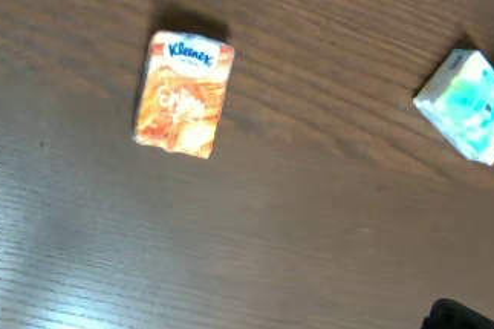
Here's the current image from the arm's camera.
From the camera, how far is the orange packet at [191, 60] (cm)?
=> It's roughly 31.1 cm from the lens.
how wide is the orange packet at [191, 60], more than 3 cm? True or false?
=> true
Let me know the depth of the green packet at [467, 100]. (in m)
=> I'd estimate 0.355 m.
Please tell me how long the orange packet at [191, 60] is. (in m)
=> It's about 0.074 m long.
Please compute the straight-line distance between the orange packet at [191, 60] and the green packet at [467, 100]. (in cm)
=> Around 20.5 cm.
